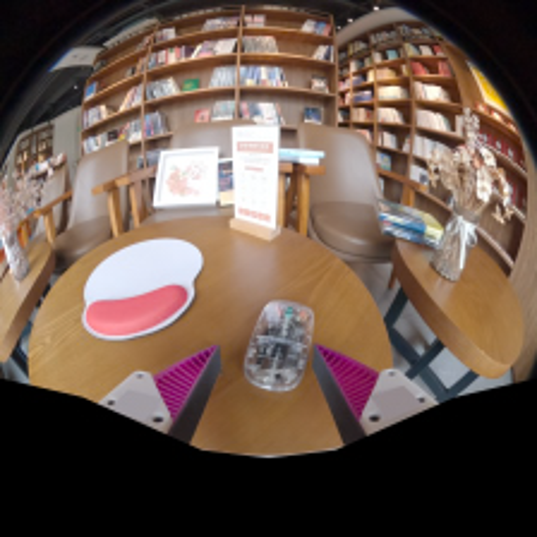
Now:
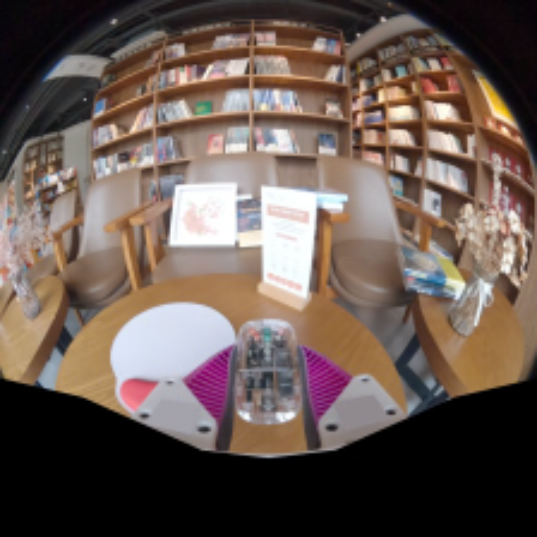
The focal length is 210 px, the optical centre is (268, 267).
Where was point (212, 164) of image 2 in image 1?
[195, 130]
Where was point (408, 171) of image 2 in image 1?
[396, 147]
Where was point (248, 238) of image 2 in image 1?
[228, 197]
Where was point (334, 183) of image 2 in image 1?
[314, 145]
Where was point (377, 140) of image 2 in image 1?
[365, 118]
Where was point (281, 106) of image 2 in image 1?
[267, 81]
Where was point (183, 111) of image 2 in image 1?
[171, 89]
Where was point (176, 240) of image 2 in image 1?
[159, 202]
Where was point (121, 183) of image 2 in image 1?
[108, 154]
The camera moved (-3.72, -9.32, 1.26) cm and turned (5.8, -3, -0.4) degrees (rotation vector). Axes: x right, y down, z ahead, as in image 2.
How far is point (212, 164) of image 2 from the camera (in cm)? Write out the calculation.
In image 1: (195, 130)
Lens distortion: too large to triangulate
Depth by eye ~ 91.9 cm
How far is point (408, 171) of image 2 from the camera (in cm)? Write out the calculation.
In image 1: (396, 147)
Lens distortion: too large to triangulate
Depth by eye ~ 212.9 cm
